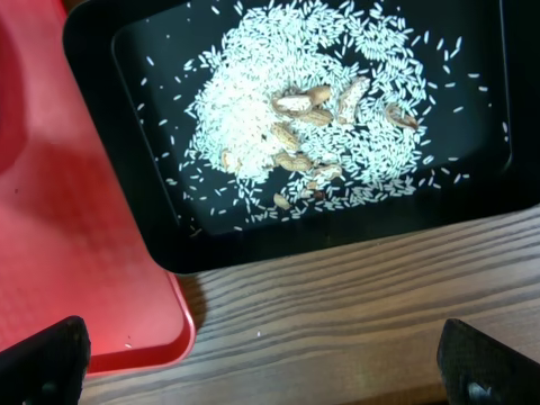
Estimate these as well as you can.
how do i move the hand so it points straight at the beige rice-like food scraps located at 299,113, left/right and up/down
Use cm. right by 2.3 centimeters; up by 2.4 centimeters
Is the shallow black rectangular tray located at 492,169 still farther away than 30 centimeters along the line the tool tip is pointing? (yes/no) no
How far does the arm still need to advance before the fingertips are even with the beige rice-like food scraps located at 299,113? Use cm. 17.5 centimeters
is the shallow black rectangular tray located at 492,169 more right than the gripper fingers
(yes/no) yes
